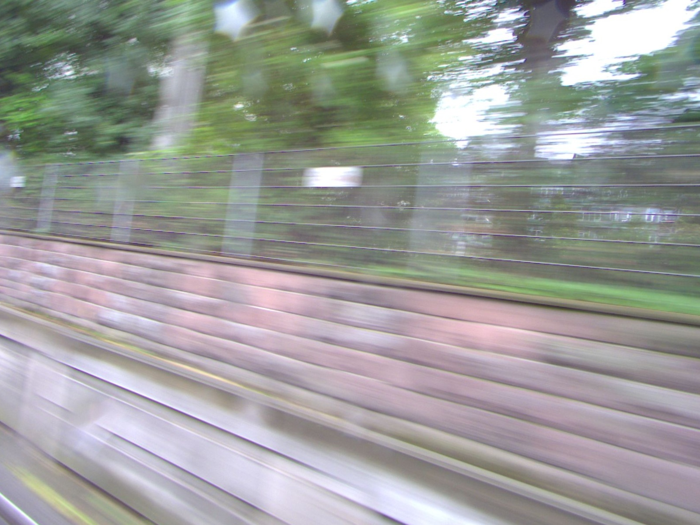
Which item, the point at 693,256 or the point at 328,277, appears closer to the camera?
the point at 693,256

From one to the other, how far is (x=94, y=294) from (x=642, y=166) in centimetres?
711

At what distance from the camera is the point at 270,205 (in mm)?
5469

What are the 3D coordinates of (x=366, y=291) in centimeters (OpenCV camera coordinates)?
(16, 27, 416)

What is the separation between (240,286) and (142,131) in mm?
3816

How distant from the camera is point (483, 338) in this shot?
353 cm

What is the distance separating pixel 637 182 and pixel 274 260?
11.4 feet

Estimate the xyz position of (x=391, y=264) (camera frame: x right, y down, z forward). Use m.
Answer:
(0.40, 0.02, 4.15)

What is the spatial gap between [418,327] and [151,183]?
15.7 feet

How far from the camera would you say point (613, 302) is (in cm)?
313

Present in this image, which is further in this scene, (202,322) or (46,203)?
(46,203)

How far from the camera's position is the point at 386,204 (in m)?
4.84

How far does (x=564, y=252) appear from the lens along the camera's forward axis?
3581mm

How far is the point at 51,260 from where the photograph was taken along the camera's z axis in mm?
7473

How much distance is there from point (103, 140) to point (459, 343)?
7.09 meters

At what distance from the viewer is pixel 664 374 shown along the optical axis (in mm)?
2920

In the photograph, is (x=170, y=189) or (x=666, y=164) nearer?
(x=666, y=164)

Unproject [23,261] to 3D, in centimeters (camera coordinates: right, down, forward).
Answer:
(-614, -2, 800)

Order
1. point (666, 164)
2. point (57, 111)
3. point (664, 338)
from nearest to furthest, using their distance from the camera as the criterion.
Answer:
point (664, 338) < point (666, 164) < point (57, 111)

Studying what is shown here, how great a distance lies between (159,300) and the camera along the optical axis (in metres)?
5.84

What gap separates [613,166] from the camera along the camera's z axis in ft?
11.6

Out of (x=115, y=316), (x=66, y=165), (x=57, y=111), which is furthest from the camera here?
(x=66, y=165)

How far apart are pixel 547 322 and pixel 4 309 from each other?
28.1 feet
